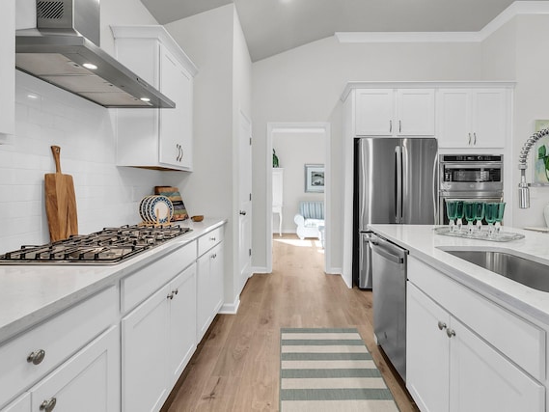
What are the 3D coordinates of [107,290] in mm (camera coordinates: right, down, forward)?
(-576, 293, 1259)

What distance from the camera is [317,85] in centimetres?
490

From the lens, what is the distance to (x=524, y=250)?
5.06 ft

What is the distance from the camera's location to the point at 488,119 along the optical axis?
4044 mm

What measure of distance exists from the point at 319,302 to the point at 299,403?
180 cm

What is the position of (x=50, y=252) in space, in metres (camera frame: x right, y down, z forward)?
(-0.89, 0.18, 1.46)

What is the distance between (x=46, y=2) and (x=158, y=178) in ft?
6.23

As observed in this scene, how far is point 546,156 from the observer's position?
391 centimetres

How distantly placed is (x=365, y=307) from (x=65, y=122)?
298 centimetres

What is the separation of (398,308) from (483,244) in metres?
0.62

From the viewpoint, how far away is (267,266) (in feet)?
16.3

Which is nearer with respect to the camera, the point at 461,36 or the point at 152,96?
the point at 152,96

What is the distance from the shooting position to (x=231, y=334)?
9.58 ft

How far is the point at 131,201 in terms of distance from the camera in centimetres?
281

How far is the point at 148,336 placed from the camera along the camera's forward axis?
160cm

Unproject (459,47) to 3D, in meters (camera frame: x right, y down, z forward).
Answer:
(2.50, -2.14, 4.74)

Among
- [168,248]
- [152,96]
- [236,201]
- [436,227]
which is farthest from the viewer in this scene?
[236,201]

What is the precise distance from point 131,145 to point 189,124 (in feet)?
2.52

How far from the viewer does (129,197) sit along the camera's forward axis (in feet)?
9.12

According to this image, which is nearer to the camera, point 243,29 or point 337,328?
point 337,328

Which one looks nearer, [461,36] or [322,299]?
[322,299]

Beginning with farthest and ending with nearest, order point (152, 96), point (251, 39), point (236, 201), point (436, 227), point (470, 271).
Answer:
1. point (251, 39)
2. point (236, 201)
3. point (436, 227)
4. point (152, 96)
5. point (470, 271)

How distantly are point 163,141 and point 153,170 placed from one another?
0.62 metres
